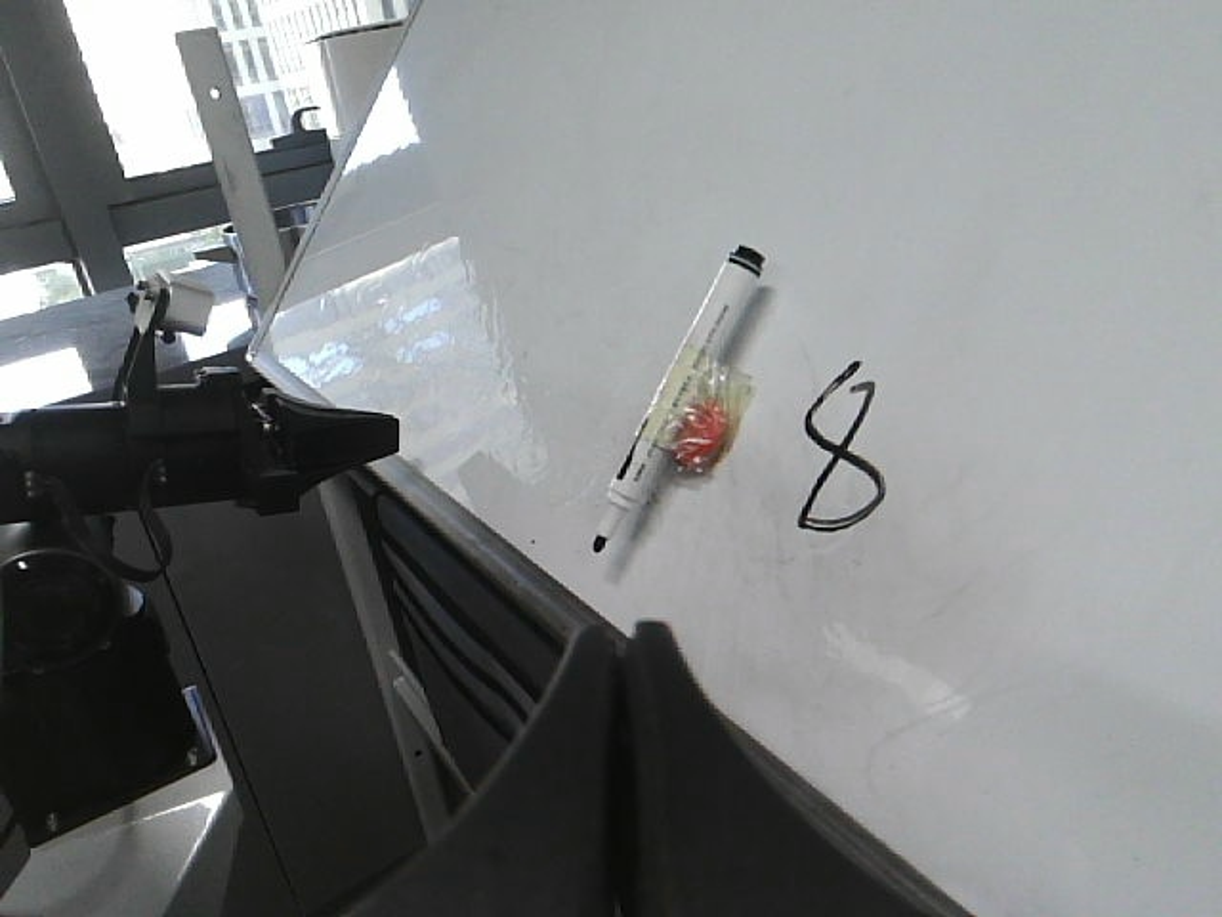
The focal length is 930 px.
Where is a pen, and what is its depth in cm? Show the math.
Position in the image: (736, 281)
Opposite edges: (597, 550), (751, 251)
Apparent span = sqrt((751 - 597)^2 + (550 - 251)^2) = 336 px
Actual span ≈ 14.8 cm
Distance from the camera = focal length * actual span / apparent span = 930 * 14.8 / 336 = 41.0 cm
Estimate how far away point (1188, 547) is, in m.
0.239
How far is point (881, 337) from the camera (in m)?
0.336
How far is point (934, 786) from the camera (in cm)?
26.7
